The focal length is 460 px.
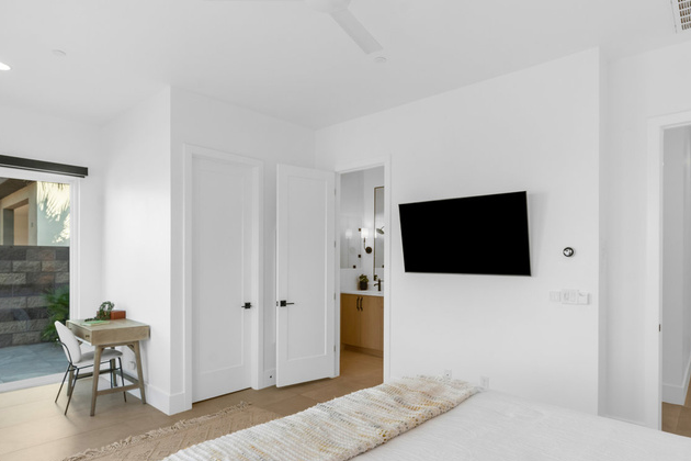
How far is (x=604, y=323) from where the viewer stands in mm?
3241

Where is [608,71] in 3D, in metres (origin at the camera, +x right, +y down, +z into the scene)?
(1.92, -1.14, 3.45)

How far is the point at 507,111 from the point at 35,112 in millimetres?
4396

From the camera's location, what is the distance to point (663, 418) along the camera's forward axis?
3.57 metres

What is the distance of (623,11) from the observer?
2809mm

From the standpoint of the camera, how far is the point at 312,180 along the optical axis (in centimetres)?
481

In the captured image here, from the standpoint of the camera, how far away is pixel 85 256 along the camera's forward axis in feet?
15.8

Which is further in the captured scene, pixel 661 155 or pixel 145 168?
pixel 145 168

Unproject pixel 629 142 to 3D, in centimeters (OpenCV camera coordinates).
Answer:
(202, -62, 334)

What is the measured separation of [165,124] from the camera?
3.99 metres

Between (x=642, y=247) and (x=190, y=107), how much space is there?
3699 mm

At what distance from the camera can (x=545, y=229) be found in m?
3.41

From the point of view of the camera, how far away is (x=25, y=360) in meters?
4.51

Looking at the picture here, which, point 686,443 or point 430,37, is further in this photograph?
point 430,37

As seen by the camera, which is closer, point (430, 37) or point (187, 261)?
point (430, 37)

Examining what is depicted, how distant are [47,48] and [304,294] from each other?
114 inches

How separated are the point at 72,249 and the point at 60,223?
0.29 m

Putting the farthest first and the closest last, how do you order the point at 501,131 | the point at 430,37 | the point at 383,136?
1. the point at 383,136
2. the point at 501,131
3. the point at 430,37

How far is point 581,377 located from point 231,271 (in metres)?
3.06

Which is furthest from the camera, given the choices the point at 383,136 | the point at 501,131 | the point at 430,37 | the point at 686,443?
the point at 383,136

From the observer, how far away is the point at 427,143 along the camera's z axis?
4182mm

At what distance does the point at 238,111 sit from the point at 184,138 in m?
0.66

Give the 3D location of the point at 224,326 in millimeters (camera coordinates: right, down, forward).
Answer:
(-1140, 913, 4286)
